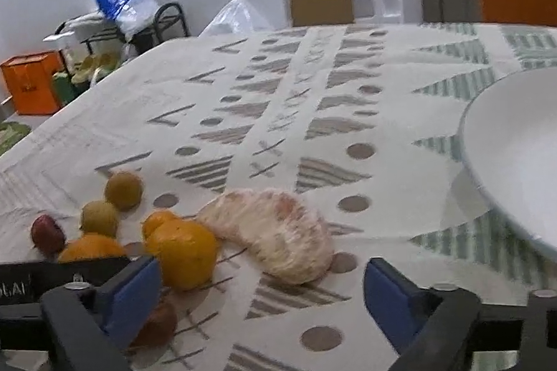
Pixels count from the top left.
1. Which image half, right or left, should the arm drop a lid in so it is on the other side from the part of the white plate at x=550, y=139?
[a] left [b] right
a
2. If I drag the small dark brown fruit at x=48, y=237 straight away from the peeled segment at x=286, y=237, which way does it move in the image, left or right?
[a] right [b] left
b
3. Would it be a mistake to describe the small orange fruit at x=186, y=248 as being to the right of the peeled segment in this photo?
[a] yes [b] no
a
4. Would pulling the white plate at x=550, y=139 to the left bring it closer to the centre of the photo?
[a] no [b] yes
b
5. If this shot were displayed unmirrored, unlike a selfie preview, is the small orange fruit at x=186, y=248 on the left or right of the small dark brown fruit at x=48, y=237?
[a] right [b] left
a
